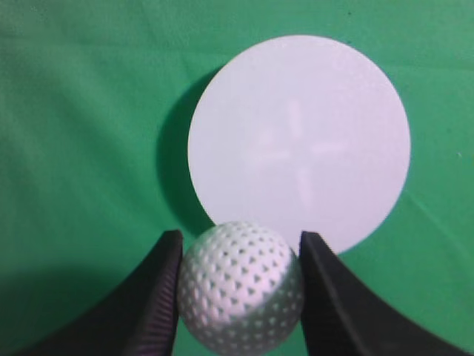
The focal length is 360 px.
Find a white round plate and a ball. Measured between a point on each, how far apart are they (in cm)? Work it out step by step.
White round plate: pixel (298, 144), depth: about 19.8 cm
Ball: pixel (241, 294), depth: about 9.4 cm
Difference in the image plane: about 5.5 cm
Depth difference = 19.8 - 9.4 = 10.4 cm
Total distance = sqrt(difference in the image plane^2 + depth difference^2) = sqrt(5.5^2 + 10.4^2) = 11.8 cm
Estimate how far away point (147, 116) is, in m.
0.214
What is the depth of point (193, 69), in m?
0.210
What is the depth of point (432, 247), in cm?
20.0
